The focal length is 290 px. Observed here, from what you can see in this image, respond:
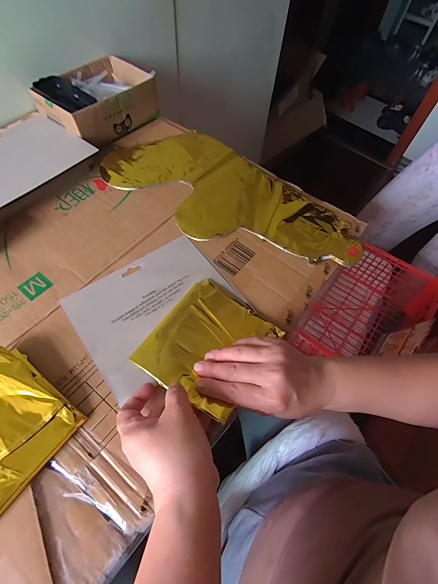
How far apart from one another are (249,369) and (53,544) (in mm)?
237

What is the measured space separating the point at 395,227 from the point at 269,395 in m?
0.96

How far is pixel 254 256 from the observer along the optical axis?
17.32 inches

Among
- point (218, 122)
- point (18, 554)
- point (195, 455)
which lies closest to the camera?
point (195, 455)

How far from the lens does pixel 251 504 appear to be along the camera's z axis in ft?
1.33

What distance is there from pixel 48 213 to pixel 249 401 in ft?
1.37

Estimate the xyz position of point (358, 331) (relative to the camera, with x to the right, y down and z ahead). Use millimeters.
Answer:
(397, 113, 840)

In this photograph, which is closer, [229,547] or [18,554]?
[18,554]

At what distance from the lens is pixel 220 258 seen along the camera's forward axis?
0.43 m

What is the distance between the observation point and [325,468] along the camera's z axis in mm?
418

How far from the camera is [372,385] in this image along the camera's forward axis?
31.7 centimetres

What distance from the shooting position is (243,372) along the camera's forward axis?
0.29 metres

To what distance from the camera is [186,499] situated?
0.21 meters

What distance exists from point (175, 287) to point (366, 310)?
2.282ft

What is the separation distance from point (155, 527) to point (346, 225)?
1.509 feet

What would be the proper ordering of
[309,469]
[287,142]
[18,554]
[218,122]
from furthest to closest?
[287,142] → [218,122] → [309,469] → [18,554]

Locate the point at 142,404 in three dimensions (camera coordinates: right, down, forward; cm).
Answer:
(-8.0, 11.8, 30.8)

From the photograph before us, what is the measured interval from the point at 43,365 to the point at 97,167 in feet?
1.17

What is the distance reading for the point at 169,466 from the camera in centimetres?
22.4

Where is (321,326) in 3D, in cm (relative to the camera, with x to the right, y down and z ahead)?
(29.3, 9.9, 83.9)

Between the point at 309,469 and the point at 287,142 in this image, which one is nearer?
the point at 309,469

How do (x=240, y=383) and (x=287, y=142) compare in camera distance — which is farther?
(x=287, y=142)

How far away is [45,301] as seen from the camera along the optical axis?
0.38 m
